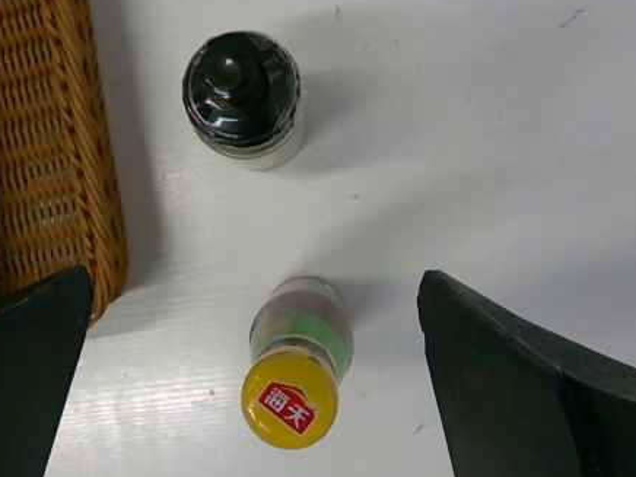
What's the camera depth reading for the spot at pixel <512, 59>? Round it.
about 0.37 m
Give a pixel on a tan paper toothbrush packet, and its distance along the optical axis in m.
not in this picture
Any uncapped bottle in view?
no
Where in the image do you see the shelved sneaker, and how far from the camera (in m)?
no shelved sneaker visible
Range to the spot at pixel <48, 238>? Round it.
about 0.37 m
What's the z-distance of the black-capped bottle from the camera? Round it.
about 0.25 m
